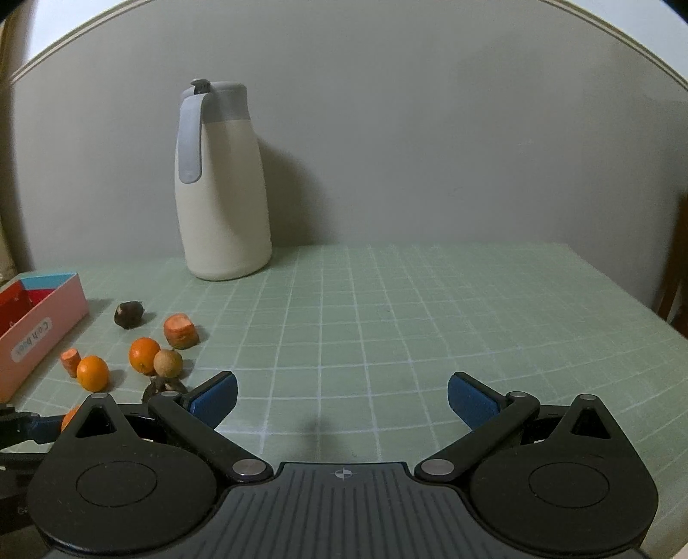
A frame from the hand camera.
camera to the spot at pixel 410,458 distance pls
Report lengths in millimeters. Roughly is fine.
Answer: About 178 millimetres.
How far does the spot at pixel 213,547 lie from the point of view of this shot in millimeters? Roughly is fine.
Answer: I'd estimate 35 millimetres.
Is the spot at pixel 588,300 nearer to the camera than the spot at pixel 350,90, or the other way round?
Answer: The spot at pixel 588,300 is nearer the lens.
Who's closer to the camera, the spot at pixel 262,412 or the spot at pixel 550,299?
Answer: The spot at pixel 262,412 is nearer.
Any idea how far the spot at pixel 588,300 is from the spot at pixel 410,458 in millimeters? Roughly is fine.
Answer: I'd say 344 millimetres.
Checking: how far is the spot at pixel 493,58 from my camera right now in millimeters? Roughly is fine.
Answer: The spot at pixel 493,58 sits about 398 millimetres away.
